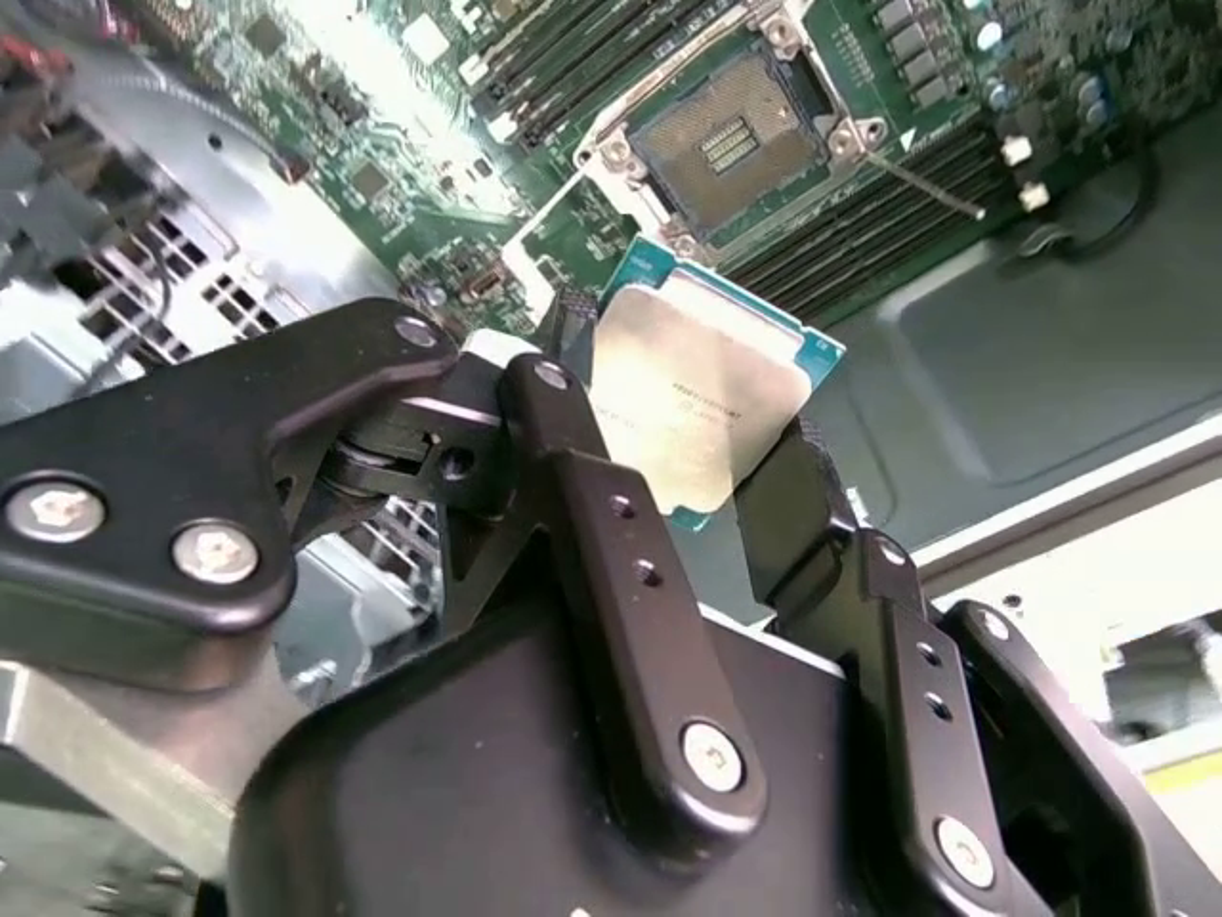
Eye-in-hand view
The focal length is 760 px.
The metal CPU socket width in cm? about 6.7 centimetres
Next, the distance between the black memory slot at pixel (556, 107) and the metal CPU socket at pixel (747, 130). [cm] about 7.2 centimetres
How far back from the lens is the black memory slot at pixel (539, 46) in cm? about 26.5 centimetres
